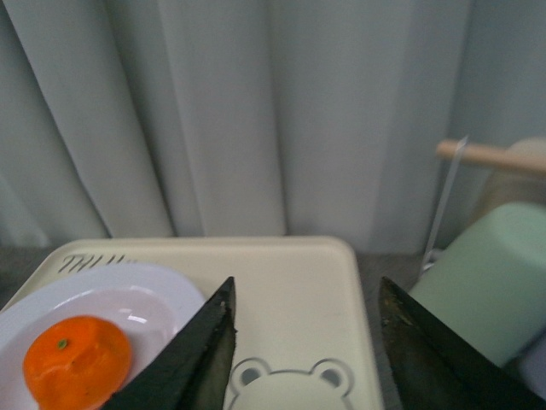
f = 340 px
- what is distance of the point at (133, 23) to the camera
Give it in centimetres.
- roughly 30.0 centimetres
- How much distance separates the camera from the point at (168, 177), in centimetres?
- roughly 39.7 centimetres
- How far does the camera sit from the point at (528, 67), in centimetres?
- roughly 29.6 centimetres
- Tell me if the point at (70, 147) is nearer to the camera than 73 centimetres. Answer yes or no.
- yes
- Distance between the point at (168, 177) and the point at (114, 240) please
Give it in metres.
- roughly 0.123 metres
